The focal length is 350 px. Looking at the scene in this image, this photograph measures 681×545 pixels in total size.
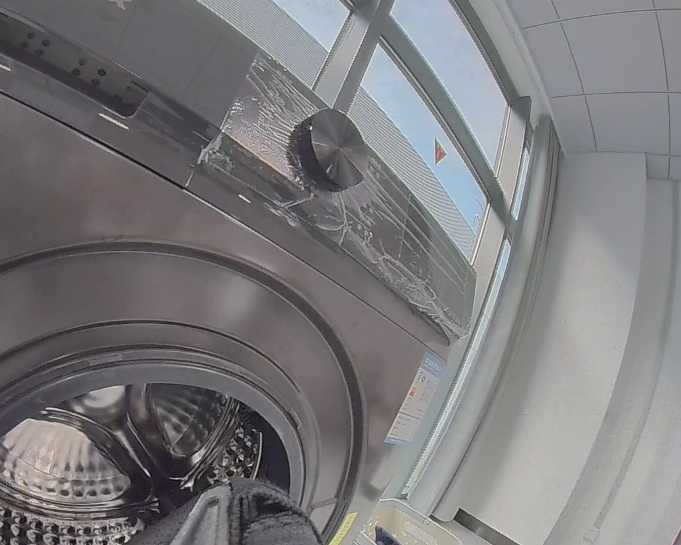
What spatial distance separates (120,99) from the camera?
15.1cm

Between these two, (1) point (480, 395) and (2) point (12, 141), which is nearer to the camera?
(2) point (12, 141)

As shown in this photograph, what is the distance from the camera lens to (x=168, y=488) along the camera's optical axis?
48.6 cm

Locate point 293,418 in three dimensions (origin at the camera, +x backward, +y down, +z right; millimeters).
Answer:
(-270, 121, -35)

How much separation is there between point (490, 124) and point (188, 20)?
2.525 metres

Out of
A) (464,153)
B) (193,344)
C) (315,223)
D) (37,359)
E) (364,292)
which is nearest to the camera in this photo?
(37,359)

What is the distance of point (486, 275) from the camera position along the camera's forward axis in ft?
7.476

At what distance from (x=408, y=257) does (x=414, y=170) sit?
1.480 meters

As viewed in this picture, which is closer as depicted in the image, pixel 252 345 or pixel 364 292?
pixel 252 345

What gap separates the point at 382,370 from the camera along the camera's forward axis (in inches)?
13.20

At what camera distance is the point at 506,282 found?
2320mm

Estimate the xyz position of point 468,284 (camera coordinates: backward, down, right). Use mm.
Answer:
(-432, 13, 158)

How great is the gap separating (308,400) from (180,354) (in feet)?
0.435

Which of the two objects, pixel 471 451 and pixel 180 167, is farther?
pixel 471 451

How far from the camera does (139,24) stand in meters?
0.151

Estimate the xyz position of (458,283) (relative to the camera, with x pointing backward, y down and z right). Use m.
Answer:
(-0.408, 0.011, 0.137)

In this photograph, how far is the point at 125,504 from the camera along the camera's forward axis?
0.433m

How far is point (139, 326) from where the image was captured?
0.600 feet

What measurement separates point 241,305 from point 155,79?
0.501ft

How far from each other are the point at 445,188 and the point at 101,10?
6.360 ft

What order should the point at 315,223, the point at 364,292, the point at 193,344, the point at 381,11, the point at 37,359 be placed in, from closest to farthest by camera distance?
the point at 37,359
the point at 193,344
the point at 315,223
the point at 364,292
the point at 381,11

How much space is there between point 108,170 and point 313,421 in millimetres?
261

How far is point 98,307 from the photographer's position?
0.538 feet
